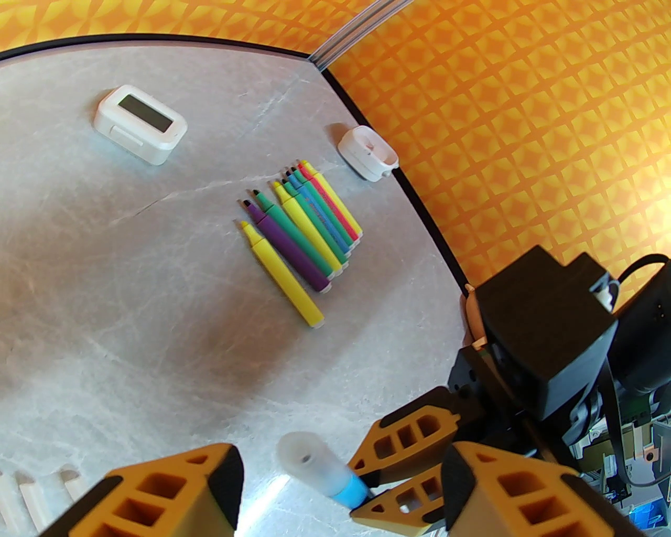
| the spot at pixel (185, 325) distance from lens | 0.245 metres. |
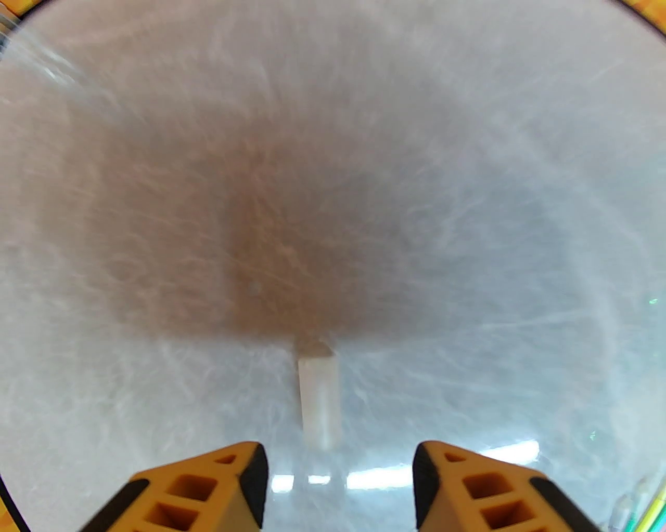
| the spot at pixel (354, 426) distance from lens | 0.140 metres. |
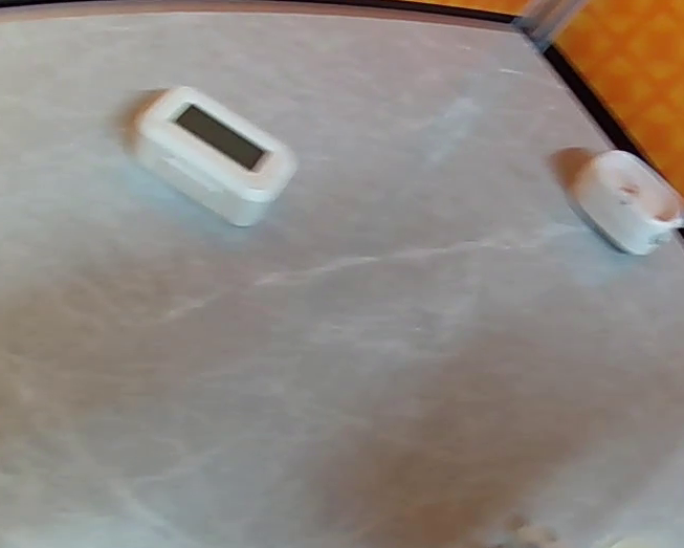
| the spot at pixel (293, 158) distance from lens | 0.444 metres. |
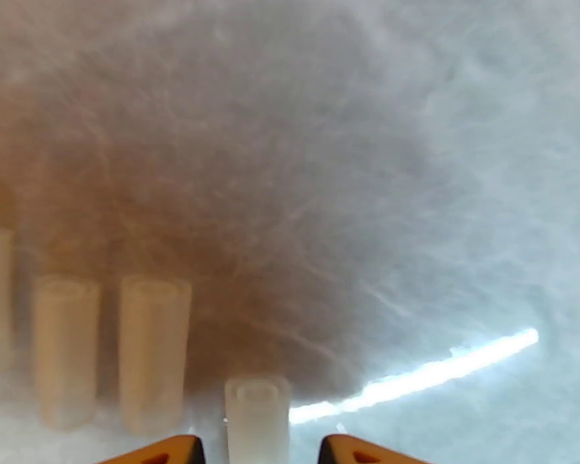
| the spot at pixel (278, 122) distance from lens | 0.094 metres. |
